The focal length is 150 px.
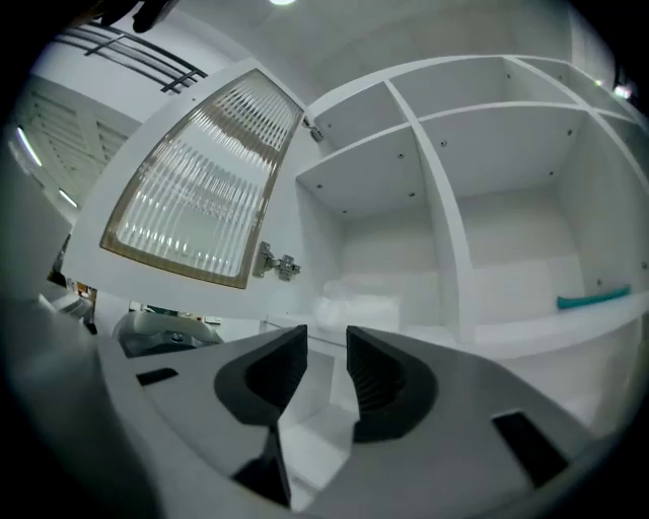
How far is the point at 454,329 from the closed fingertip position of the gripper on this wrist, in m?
0.13

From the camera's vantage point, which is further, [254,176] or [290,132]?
[290,132]

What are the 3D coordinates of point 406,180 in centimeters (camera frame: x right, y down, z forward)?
(17.9, -17.0, 30.0)

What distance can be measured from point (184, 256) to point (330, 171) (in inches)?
12.22

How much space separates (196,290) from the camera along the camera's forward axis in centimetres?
16.3

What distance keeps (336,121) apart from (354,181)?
0.32 metres

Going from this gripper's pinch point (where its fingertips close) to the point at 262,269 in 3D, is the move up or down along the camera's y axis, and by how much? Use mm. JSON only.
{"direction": "up", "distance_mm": 32}

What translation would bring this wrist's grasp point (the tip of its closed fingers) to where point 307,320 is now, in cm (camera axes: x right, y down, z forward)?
(-1.8, 3.5, 9.5)

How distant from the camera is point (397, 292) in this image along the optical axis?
355 millimetres

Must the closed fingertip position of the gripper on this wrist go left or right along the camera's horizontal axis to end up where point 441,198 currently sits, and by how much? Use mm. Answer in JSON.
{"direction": "right", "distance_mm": 132}

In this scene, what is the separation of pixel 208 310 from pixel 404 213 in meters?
0.48

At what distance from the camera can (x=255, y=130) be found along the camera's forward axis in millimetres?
252

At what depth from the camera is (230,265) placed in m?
0.21

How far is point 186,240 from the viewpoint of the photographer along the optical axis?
0.16m

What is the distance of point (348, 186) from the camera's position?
1.144 feet

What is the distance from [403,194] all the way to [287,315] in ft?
1.23

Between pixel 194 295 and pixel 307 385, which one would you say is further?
pixel 307 385

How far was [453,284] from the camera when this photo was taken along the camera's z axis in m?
0.13

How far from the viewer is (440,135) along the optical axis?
18.1 centimetres

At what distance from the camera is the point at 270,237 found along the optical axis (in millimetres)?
269

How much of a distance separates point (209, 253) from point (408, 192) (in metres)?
0.42

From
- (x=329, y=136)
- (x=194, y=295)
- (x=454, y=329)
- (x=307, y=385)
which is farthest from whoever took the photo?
(x=329, y=136)

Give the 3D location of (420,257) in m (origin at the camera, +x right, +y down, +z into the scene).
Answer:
(0.232, 0.003, 0.343)

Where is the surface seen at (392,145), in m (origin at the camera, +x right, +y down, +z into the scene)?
(0.120, -0.201, 0.228)

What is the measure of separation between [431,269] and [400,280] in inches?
3.17

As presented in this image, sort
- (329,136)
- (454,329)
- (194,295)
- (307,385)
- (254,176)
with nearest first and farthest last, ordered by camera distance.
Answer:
1. (454,329)
2. (194,295)
3. (254,176)
4. (307,385)
5. (329,136)
